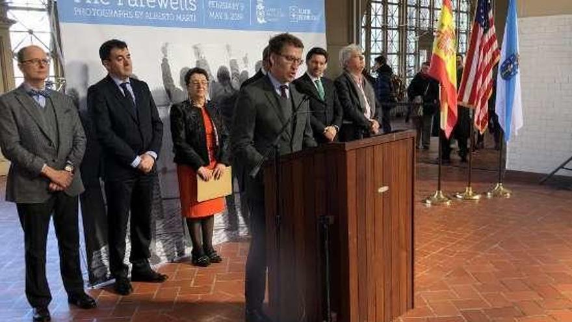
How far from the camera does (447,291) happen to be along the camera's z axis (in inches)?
146

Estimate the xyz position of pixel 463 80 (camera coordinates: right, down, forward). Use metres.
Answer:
(2.07, -0.94, 6.32)

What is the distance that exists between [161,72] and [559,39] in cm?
526

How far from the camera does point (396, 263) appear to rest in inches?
118

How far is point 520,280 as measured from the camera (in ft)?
12.7

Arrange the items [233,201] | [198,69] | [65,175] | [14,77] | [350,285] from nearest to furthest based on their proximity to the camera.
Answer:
[350,285], [65,175], [198,69], [233,201], [14,77]

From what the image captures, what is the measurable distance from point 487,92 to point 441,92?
0.67 meters

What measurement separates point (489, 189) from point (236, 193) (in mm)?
3554

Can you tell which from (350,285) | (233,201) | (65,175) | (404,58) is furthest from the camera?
(404,58)

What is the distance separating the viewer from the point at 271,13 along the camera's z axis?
15.9 ft

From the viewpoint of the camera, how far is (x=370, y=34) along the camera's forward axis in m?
16.3

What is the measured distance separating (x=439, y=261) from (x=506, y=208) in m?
2.00

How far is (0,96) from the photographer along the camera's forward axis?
3109 millimetres

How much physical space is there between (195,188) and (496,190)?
4053mm

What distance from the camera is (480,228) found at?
5.17 m

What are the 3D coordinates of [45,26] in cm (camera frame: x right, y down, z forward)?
(-409, -228, 923)

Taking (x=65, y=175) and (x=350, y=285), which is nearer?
(x=350, y=285)

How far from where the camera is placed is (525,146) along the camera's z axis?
7.36m

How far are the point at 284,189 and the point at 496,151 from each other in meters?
8.13

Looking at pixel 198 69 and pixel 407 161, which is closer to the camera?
pixel 407 161

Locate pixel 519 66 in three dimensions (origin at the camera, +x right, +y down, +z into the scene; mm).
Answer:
(2922, -1190, 6793)

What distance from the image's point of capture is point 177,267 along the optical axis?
429 centimetres

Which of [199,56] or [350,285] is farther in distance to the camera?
[199,56]
